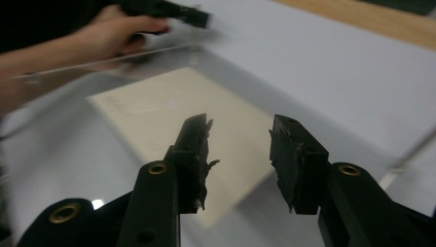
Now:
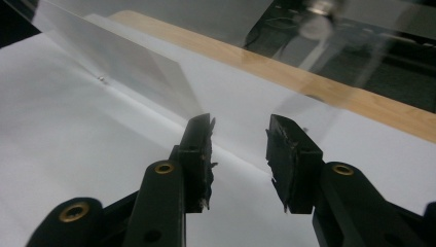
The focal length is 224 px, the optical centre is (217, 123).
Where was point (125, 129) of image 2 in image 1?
[226, 92]
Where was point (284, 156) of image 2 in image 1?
on the gripper
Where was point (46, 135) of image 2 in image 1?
[158, 95]
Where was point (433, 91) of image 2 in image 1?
out of view
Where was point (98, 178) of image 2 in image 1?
hidden
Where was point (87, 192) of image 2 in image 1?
hidden
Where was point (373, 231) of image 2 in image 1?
on the gripper
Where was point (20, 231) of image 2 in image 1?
hidden
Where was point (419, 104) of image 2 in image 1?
out of view
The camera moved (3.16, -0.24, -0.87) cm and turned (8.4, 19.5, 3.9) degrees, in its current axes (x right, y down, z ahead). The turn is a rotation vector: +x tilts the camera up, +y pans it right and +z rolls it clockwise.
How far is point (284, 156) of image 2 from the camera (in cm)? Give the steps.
In image 1: it moves with the camera, so can't triangulate
Estimated depth ~ 8.2 cm
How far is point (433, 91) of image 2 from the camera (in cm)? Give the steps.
In image 1: out of view, so can't triangulate
Estimated depth ~ 133.6 cm
